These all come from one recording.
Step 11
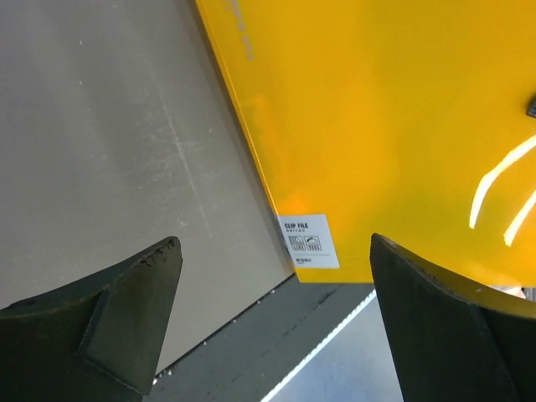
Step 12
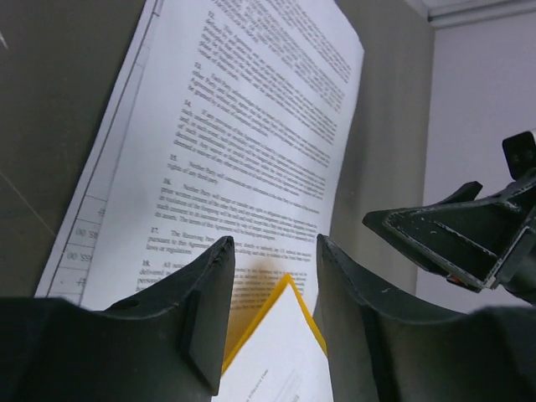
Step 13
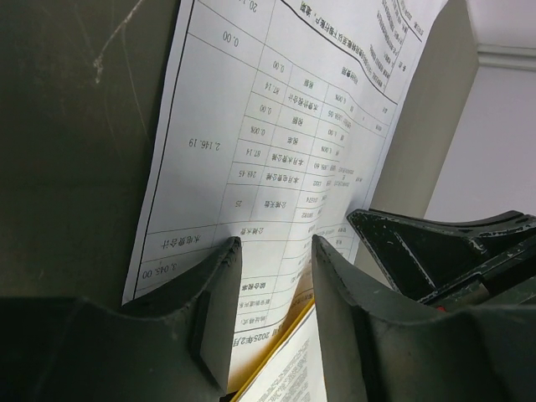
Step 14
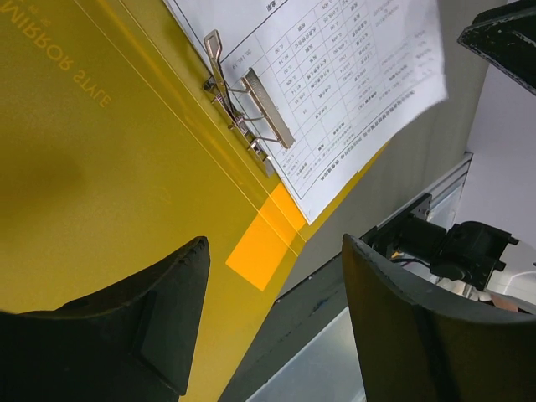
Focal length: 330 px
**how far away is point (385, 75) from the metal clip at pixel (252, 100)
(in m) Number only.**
0.169

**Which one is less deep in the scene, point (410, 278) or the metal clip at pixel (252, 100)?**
point (410, 278)

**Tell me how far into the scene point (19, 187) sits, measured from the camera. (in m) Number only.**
0.155

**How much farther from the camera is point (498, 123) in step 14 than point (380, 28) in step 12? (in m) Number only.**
0.288

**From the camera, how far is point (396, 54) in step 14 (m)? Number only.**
0.324

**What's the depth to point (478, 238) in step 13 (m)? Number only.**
0.214

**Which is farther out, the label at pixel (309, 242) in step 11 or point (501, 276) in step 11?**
label at pixel (309, 242) in step 11

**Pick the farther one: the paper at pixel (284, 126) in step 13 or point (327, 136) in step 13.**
point (327, 136) in step 13

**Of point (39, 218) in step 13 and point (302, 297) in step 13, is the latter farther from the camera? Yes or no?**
yes

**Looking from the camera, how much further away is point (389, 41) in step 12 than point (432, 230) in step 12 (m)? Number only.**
0.148

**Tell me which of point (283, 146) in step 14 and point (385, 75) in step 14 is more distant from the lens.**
point (385, 75) in step 14

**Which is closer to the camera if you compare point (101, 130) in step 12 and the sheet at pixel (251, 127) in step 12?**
point (101, 130) in step 12

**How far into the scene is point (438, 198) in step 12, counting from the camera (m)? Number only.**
0.633

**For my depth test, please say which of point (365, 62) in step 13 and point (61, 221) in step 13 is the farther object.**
point (365, 62) in step 13

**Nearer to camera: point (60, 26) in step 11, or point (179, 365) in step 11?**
point (60, 26) in step 11

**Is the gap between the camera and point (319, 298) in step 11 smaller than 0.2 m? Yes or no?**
no

